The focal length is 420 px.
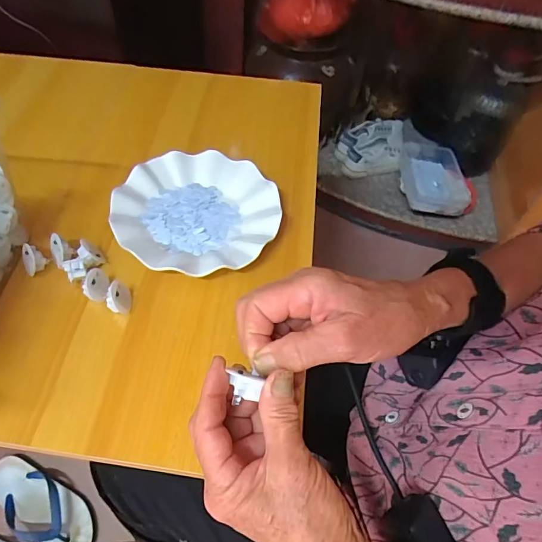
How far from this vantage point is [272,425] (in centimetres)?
25.2

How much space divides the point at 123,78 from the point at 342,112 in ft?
2.69

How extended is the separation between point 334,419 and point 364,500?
0.13 metres

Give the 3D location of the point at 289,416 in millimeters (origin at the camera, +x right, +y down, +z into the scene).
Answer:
(11, 89, 252)

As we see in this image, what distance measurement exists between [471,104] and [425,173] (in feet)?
0.84

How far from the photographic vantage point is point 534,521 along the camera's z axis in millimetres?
231

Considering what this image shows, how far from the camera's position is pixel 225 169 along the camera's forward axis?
1.740 ft

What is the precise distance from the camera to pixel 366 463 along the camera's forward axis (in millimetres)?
377

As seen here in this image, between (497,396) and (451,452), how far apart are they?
0.05 metres

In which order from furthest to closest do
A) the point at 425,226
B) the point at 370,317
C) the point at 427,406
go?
the point at 425,226
the point at 427,406
the point at 370,317

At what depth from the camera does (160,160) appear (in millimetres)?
522

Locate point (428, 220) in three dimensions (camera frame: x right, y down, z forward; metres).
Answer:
(0.414, -0.129, 1.185)

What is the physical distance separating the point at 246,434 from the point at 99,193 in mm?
351

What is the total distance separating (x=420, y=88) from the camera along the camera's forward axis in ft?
4.64

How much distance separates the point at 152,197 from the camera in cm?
49.6

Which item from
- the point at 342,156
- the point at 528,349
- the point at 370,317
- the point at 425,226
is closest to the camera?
the point at 370,317

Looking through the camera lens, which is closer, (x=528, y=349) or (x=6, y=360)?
(x=528, y=349)

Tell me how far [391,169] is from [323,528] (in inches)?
46.17

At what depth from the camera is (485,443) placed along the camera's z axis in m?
0.28

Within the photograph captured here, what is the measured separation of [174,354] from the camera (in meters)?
0.39

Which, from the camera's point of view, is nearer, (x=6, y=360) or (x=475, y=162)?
(x=6, y=360)

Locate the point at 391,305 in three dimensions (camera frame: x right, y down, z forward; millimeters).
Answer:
(74, 22, 268)
